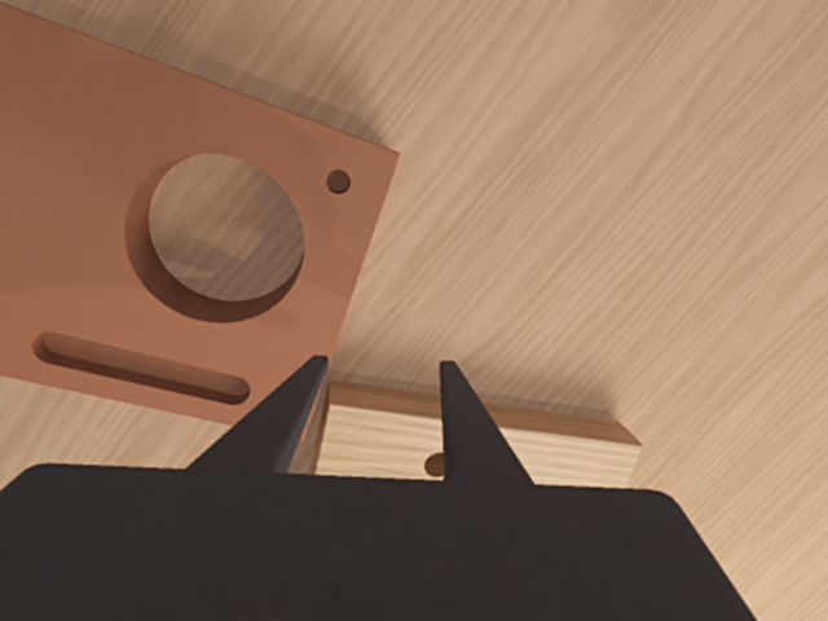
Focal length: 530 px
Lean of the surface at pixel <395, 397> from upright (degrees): 0
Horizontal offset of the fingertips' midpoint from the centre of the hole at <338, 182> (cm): 5.2
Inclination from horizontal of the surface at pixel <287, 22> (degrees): 0
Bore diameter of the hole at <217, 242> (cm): 5.1
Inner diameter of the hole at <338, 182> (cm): 0.7
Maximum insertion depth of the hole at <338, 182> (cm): 0.9
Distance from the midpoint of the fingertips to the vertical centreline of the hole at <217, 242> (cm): 5.8
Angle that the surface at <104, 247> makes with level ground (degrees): 0
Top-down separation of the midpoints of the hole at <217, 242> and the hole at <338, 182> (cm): 4.0
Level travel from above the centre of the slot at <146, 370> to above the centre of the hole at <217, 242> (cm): 4.7
